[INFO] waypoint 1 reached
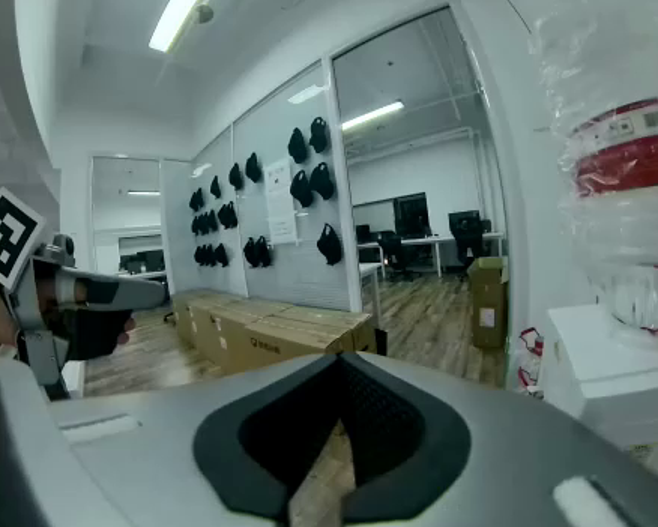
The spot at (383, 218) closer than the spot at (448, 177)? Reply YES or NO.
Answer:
NO
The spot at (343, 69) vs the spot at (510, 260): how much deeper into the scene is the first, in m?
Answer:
1.93 m
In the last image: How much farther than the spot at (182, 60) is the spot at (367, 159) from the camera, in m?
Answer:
3.10 m
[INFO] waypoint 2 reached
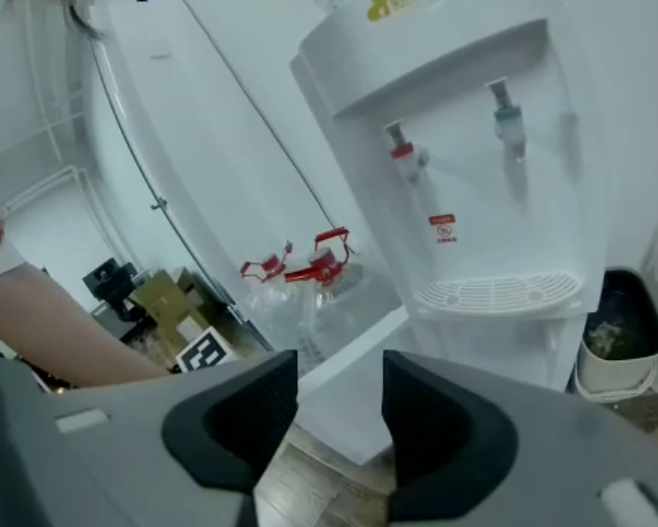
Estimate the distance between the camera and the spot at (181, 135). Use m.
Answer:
0.66 m
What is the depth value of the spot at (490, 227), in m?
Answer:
0.25 m
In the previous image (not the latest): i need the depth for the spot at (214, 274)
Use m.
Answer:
2.72 m
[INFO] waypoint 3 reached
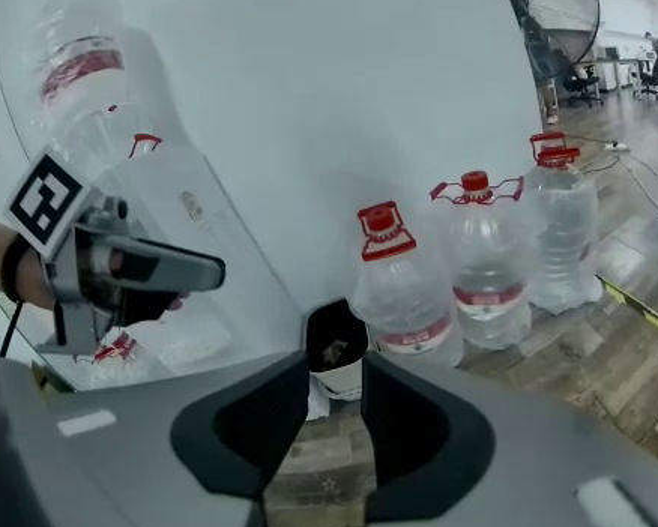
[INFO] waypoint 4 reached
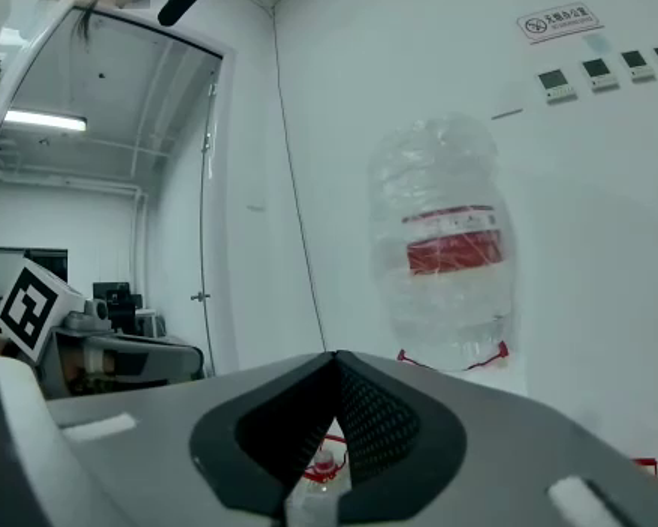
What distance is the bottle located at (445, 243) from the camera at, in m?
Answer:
0.33 m
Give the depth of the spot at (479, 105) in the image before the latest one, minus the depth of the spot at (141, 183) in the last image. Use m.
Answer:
-2.89 m
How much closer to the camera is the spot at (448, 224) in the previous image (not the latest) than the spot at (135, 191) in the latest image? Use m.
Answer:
2.86 m
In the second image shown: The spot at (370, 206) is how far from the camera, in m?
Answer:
0.30 m
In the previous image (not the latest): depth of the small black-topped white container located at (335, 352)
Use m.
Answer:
0.67 m
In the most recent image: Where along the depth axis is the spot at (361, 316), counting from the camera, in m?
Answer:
0.72 m
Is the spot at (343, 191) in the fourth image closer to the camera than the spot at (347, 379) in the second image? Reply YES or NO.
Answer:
NO
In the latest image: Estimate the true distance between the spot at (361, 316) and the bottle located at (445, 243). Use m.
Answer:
0.45 m
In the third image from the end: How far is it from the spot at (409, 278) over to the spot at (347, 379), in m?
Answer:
0.23 m
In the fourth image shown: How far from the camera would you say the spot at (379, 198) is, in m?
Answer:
0.41 m
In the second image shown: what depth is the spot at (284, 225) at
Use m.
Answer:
0.83 m
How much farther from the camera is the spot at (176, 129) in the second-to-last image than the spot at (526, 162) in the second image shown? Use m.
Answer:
0.29 m
